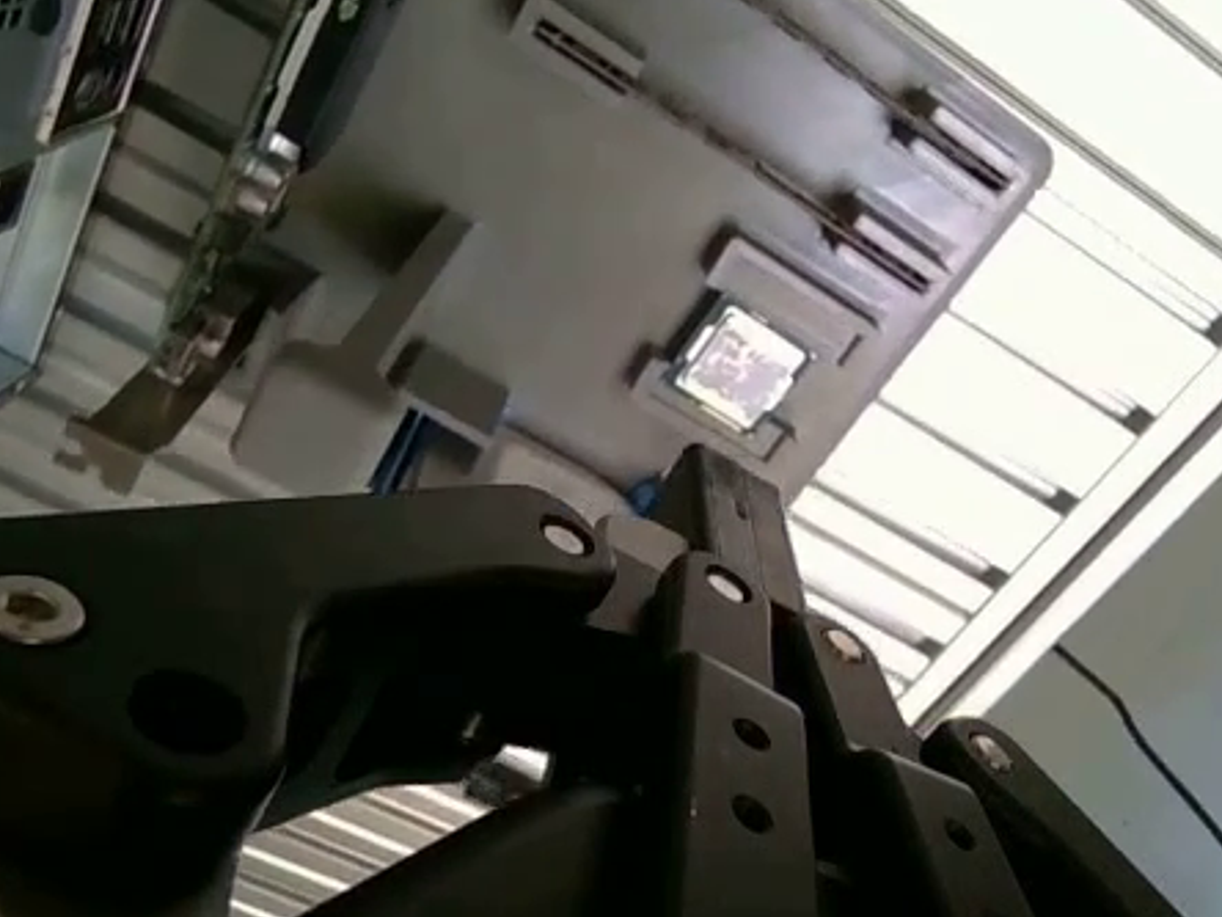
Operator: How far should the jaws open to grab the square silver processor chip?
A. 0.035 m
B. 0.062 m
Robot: A
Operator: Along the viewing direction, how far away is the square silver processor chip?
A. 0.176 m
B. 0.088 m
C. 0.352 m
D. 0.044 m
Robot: C
